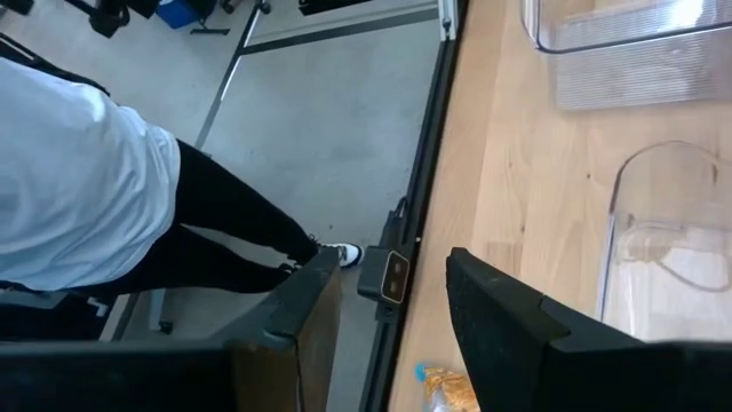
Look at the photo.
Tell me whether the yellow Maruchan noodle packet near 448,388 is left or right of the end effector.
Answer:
Right
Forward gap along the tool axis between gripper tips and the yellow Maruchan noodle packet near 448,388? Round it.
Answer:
Approximately 13 centimeters
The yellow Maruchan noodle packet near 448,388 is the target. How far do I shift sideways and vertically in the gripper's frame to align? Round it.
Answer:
Right 6 centimeters; down 18 centimeters
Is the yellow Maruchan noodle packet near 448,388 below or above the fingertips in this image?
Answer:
Below
